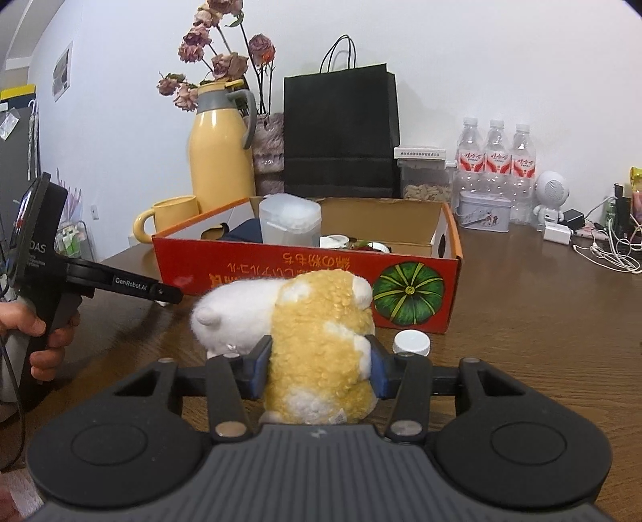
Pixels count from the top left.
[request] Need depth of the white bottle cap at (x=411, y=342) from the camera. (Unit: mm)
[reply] 218 mm or so.
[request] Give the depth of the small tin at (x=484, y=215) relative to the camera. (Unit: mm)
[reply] It's roughly 499 mm from the lens.
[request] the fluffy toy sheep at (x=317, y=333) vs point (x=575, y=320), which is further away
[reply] Point (x=575, y=320) is the more distant one.
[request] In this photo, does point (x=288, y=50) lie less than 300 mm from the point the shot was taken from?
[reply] nope
